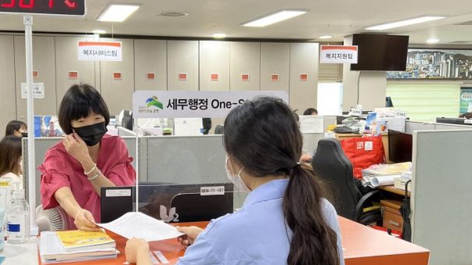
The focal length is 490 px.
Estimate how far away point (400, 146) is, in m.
5.020
